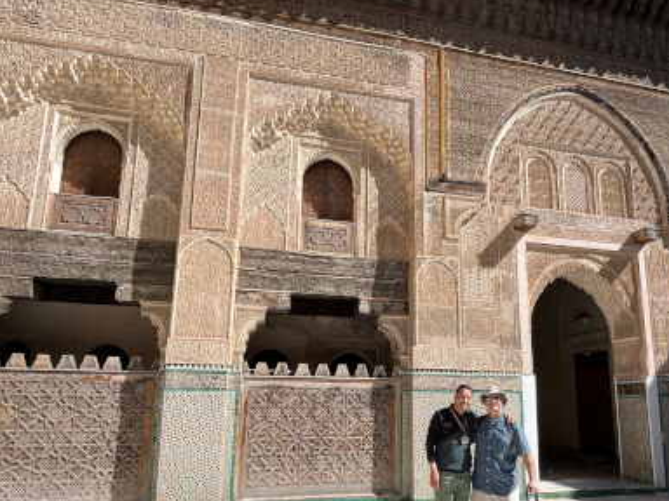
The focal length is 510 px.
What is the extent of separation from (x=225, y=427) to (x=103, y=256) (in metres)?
2.17

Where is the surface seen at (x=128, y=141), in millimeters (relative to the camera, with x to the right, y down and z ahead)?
(-2242, -1156, 6177)

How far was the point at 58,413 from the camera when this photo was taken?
5.13 m

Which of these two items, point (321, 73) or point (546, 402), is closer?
point (321, 73)

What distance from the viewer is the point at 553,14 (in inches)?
286

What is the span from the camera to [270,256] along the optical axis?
582 cm

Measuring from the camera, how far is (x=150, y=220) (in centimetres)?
585

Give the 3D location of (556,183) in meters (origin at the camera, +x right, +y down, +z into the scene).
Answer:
(2.98, -0.88, 6.74)

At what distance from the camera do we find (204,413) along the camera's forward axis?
5.05 meters

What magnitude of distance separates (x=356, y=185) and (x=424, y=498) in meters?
3.69

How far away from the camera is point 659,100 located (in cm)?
726

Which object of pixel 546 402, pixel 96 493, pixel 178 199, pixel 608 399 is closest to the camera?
pixel 96 493

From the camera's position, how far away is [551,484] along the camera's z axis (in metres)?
5.81

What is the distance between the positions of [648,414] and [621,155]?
3.54 meters

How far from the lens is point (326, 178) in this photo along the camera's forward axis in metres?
6.47

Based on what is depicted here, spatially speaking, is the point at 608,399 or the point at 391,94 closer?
the point at 391,94

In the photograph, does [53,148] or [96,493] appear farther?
[53,148]

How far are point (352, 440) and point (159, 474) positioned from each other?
194 cm

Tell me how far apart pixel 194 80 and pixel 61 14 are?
4.92 ft

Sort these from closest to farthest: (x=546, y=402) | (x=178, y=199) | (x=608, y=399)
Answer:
(x=178, y=199) < (x=608, y=399) < (x=546, y=402)

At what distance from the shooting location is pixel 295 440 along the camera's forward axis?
17.5ft

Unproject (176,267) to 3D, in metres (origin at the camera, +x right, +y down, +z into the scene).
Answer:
(-1.57, 0.20, 5.44)

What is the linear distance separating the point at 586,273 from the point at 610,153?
5.84 ft
